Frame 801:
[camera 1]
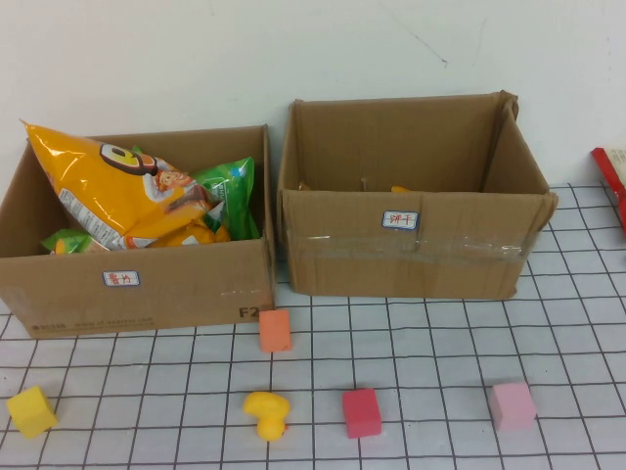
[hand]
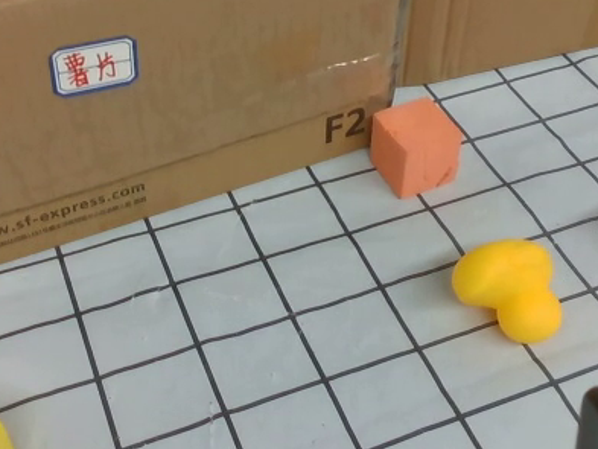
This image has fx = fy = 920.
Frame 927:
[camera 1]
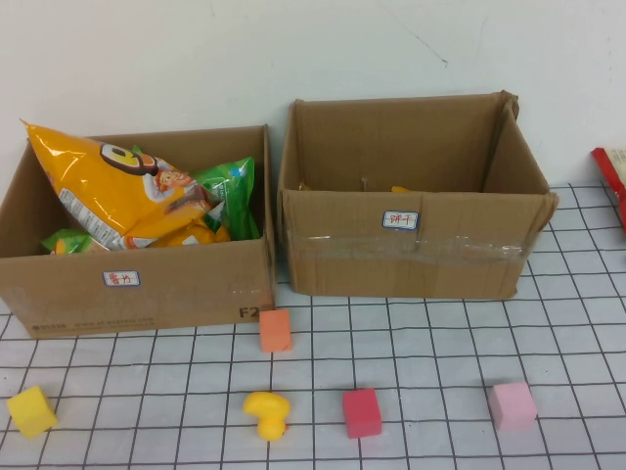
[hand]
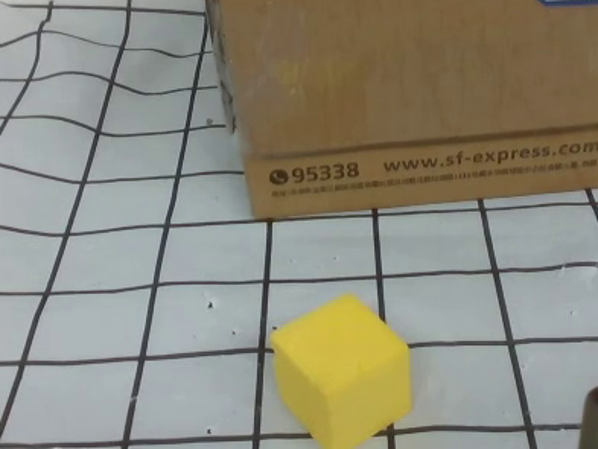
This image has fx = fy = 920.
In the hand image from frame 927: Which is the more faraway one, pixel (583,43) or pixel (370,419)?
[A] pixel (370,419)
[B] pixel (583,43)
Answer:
B
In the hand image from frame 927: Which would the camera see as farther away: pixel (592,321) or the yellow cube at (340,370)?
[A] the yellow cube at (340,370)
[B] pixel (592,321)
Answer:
B
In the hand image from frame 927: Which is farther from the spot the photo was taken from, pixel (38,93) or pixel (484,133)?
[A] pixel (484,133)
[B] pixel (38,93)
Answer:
B
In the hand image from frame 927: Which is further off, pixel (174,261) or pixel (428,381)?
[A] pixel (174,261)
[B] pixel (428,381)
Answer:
A
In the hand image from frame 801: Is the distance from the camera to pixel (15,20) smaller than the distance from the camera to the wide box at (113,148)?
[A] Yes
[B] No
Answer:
A
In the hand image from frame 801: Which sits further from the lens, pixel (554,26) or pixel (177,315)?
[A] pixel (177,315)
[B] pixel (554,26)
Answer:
B
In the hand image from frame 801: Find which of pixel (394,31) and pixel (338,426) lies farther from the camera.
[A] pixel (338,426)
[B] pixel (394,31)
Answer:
B
